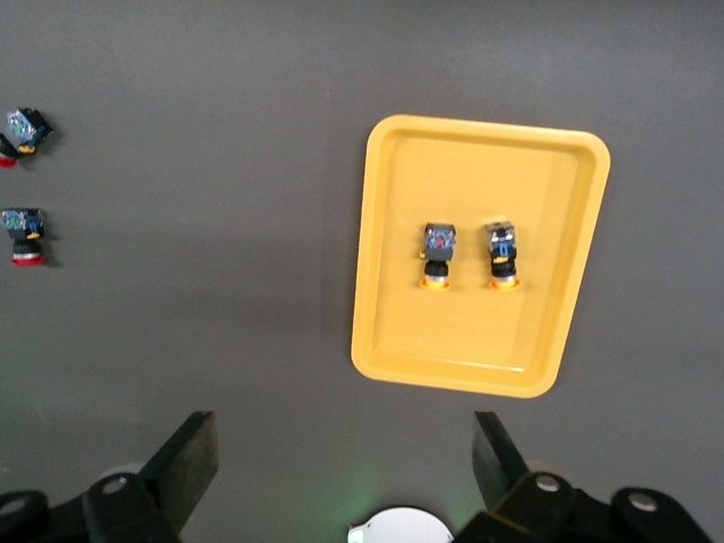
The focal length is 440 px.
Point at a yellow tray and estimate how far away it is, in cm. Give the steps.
Location: (471, 336)
Edge pixels: (463, 389), (492, 123)
Size in pixels = √((492 − 463)² + (389 − 123)²) = 268 px
Real size ≈ 33.7 cm
Depth = focal length × real size / size in pixels = 440 × 33.7 / 268 = 55.3 cm
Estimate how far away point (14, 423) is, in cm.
72.5
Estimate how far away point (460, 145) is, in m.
0.505
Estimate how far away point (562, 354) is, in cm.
57.8
